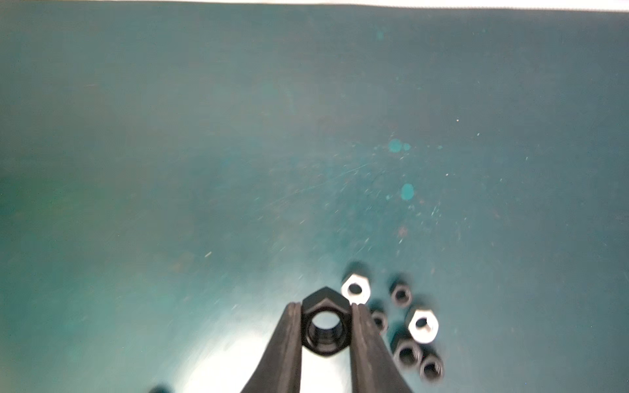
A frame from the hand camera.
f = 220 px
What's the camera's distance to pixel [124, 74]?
I'd estimate 24.0 centimetres.

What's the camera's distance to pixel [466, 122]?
I'd estimate 21.9 centimetres.

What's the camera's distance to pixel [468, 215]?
I'd estimate 21.1 centimetres.

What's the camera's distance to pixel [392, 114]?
I'd estimate 22.3 centimetres.

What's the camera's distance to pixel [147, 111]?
I'd estimate 23.5 centimetres.

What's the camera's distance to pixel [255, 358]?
I'd estimate 20.9 centimetres.

